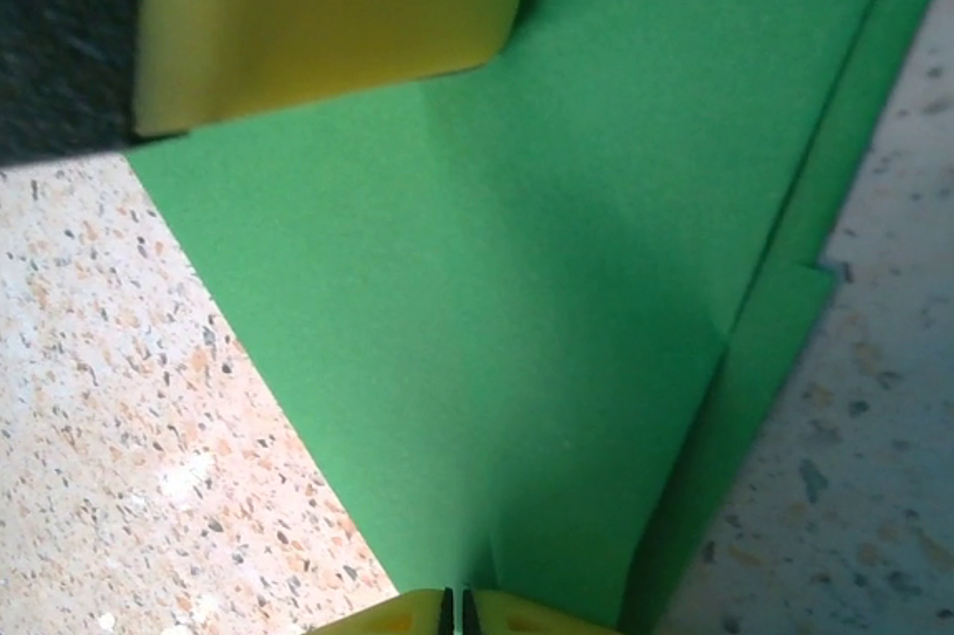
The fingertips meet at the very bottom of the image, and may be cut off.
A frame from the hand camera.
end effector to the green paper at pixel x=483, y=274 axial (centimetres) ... 0.7
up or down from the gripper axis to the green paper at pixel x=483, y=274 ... up
